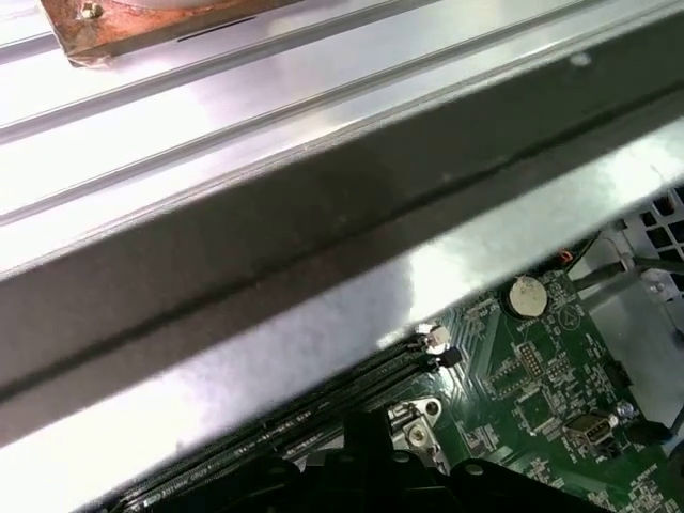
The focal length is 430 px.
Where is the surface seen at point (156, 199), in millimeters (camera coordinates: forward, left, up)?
(209, 91, 31)

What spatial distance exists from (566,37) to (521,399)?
23.2 cm

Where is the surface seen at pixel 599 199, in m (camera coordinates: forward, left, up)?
(0.045, -0.028, 0.007)

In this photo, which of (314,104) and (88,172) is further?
(314,104)

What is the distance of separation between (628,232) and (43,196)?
1.029 feet

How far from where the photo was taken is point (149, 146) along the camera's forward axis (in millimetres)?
212

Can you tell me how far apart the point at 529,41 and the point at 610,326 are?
0.182 meters

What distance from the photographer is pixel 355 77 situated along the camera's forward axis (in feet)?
0.789

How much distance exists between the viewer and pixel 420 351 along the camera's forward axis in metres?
0.187

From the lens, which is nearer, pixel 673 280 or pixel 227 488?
pixel 227 488

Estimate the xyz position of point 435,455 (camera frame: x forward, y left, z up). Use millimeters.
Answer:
(186, -42, -85)

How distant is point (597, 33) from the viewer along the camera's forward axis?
27.6 centimetres

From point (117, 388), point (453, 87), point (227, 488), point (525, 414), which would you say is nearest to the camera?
point (117, 388)

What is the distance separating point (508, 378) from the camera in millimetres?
199

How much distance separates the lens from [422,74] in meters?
0.249

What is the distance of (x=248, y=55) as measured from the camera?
0.231m

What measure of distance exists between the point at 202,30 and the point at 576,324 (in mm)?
249

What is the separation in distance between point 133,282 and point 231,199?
1.0cm

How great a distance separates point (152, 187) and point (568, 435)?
0.234 meters

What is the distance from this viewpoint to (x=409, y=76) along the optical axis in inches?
9.73

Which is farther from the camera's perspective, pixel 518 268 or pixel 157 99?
pixel 157 99

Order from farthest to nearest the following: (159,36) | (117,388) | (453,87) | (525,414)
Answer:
(453,87) → (159,36) → (525,414) → (117,388)

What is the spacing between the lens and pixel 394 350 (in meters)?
0.188
